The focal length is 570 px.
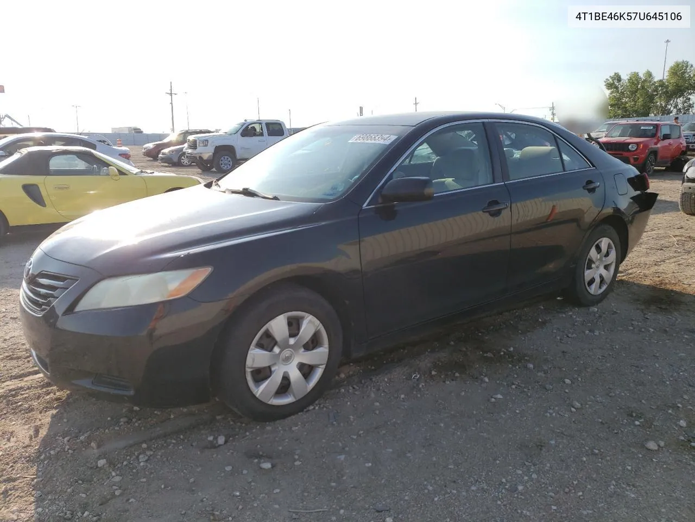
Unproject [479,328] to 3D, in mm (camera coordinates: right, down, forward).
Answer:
(1019, 523, 4375)

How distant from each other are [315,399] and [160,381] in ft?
2.92

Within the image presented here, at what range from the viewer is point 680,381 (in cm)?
353

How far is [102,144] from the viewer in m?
14.4

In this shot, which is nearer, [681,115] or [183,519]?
[183,519]

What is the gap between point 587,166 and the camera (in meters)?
4.67

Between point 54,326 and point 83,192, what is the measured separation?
19.6 feet

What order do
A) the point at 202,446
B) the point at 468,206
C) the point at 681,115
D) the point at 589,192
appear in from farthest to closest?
the point at 681,115
the point at 589,192
the point at 468,206
the point at 202,446

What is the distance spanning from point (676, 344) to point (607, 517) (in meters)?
2.22

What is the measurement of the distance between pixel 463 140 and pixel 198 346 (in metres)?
2.31

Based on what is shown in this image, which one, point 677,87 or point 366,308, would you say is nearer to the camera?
point 366,308

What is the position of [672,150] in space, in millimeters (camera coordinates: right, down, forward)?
(10287, -3498, 17891)

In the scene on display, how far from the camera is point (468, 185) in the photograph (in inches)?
150

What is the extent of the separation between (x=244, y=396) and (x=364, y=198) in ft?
4.22

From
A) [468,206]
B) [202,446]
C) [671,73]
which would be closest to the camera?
[202,446]

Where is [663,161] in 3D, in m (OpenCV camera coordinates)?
(9.95, -3.12, 17.78)

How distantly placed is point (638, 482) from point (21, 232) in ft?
28.0

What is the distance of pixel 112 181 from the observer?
27.4 ft

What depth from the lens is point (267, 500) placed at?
2.49 metres

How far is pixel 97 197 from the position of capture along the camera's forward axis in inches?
323

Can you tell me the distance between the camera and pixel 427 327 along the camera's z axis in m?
3.63

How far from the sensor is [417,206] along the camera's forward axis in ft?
11.4

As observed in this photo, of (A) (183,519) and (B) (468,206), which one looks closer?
(A) (183,519)
